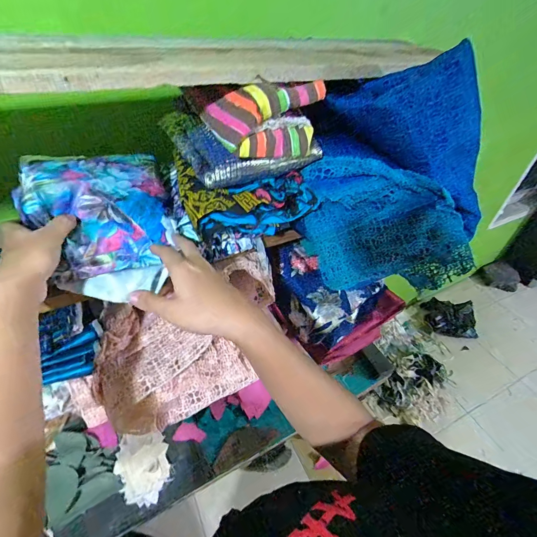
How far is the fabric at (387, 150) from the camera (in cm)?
43.2
